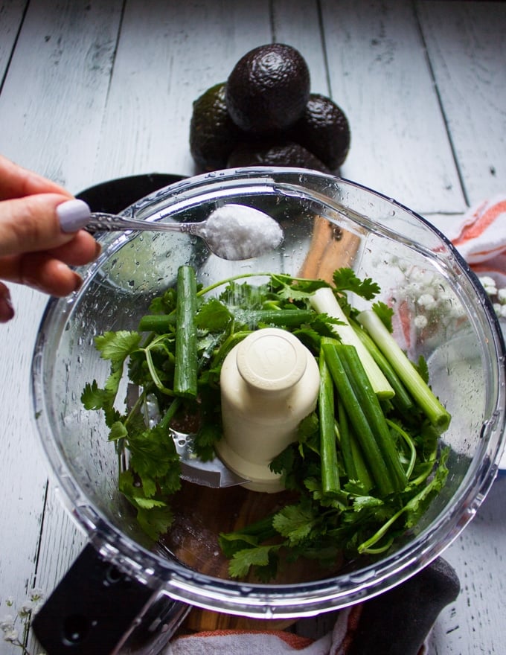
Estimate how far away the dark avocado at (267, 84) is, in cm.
70.7
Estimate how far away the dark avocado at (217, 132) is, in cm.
74.7
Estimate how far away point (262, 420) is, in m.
0.568
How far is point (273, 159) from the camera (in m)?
0.719
